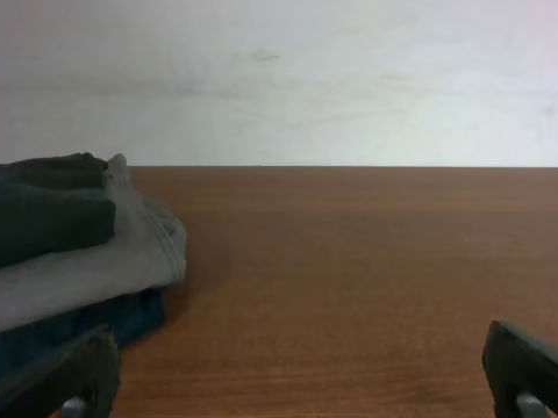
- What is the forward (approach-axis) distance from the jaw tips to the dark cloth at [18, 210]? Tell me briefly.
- Roughly 0.171 metres ahead of the tips.
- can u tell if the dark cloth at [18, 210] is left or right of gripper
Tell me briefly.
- The dark cloth at [18, 210]? left.
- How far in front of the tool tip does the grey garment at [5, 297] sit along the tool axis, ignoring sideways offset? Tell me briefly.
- About 0.128 metres along the axis.
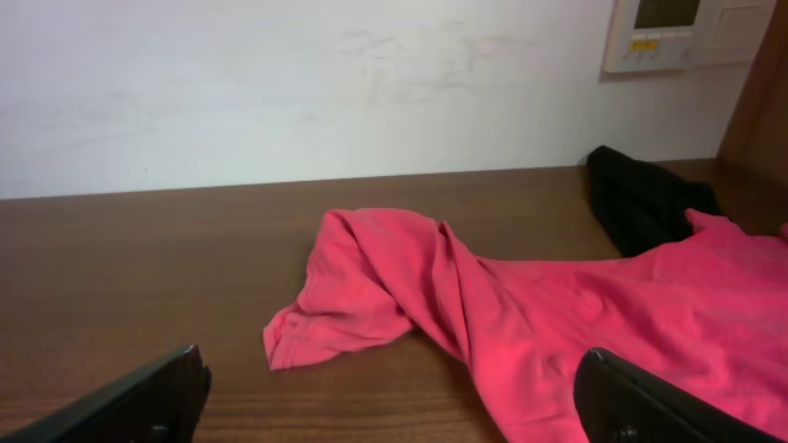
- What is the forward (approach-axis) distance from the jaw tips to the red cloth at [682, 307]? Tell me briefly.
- Roughly 0.178 metres ahead of the tips.
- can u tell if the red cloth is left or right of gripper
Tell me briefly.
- The red cloth? right.
